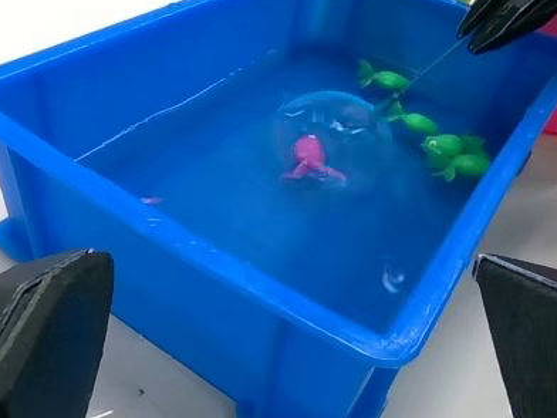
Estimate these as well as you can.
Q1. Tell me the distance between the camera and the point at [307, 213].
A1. About 28.2 cm.

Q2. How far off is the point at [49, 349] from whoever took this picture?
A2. About 6.7 cm.

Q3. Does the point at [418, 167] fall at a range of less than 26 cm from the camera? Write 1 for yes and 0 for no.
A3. 0

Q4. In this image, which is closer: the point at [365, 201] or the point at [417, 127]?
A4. The point at [365, 201].

